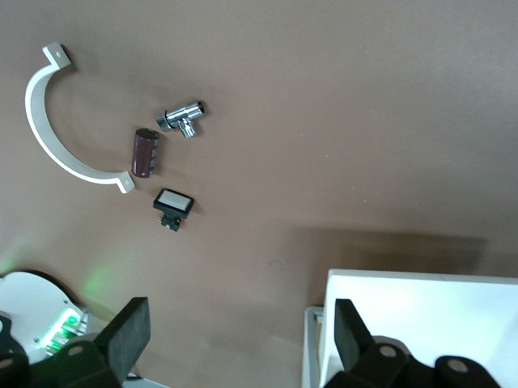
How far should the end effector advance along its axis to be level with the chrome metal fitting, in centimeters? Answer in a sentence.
The forward distance from the fingertips along the gripper's axis to the chrome metal fitting is 23.1 cm.
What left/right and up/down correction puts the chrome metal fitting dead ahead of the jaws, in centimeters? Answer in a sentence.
The alignment correction needed for the chrome metal fitting in the gripper's own frame is 8.6 cm to the left and 13.7 cm up.
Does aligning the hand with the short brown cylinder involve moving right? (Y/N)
N
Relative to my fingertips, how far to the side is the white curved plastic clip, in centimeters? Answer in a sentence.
In the left-right direction, the white curved plastic clip is displaced from the claw by 28.2 cm to the left.
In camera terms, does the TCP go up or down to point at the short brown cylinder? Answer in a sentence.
In the camera picture, the jaws need to travel toward the short brown cylinder by going up.
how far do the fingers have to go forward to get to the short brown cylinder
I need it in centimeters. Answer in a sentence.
The approach-axis offset between the TCP and the short brown cylinder is 25.0 cm.
